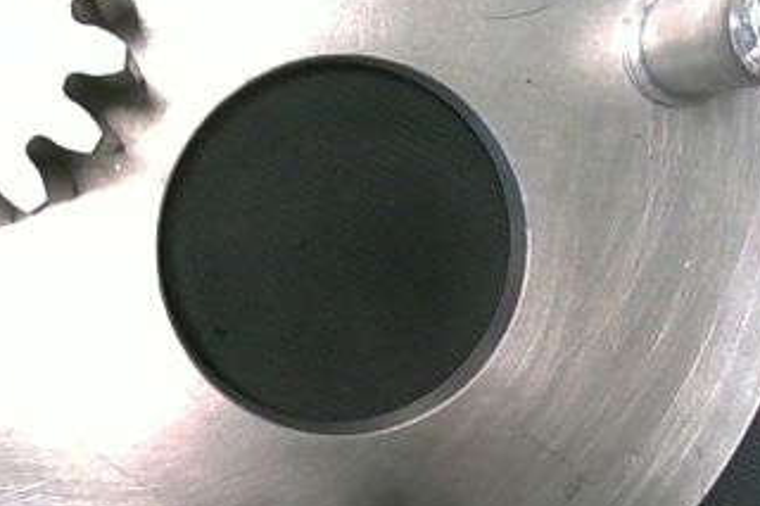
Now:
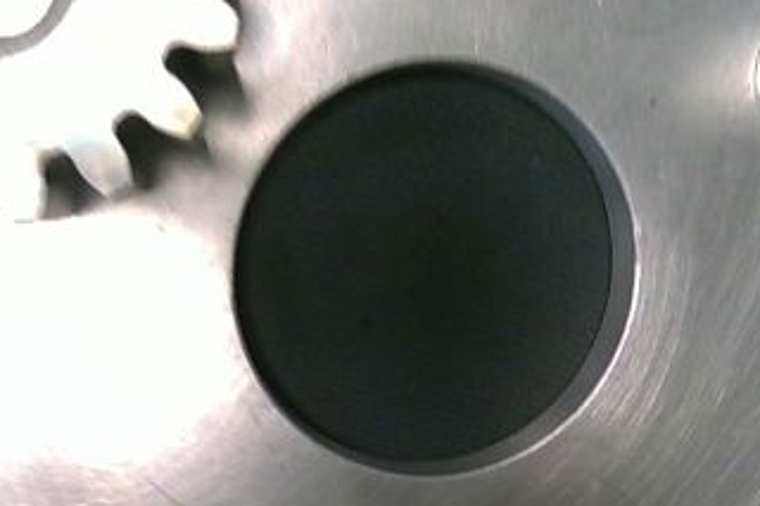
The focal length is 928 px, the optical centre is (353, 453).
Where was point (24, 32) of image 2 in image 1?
out of view
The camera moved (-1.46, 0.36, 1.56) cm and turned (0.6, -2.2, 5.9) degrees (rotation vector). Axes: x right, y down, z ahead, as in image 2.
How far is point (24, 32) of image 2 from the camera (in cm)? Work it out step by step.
Match in image 1: out of view, so can't triangulate
Estimated depth ≈ 8.0 cm
